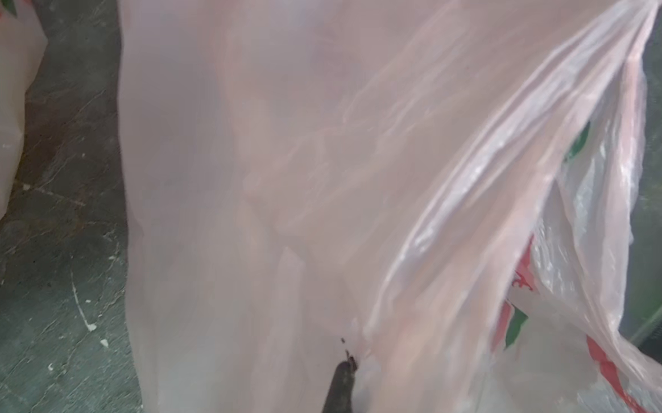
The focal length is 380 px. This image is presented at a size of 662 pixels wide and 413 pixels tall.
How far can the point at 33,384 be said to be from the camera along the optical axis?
0.26m

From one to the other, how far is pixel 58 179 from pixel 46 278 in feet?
0.20

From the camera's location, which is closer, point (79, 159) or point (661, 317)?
point (79, 159)

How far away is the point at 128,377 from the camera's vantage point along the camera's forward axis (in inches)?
10.39

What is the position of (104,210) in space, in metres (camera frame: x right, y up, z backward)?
(-0.151, -0.001, -0.270)

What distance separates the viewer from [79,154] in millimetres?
271

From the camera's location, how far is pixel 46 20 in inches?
10.83

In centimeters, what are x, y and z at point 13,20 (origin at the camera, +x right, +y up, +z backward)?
(-19.2, 10.7, -23.9)

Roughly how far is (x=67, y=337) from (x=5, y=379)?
36mm

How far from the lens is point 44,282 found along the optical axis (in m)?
0.26

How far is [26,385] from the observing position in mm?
255

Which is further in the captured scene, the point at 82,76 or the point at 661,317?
the point at 661,317

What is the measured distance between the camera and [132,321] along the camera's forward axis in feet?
0.86

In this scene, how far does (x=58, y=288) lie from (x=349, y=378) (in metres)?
0.25

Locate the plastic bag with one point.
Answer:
[346, 109]

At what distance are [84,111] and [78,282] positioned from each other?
10.8 cm

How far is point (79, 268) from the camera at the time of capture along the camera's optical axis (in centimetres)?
26.5
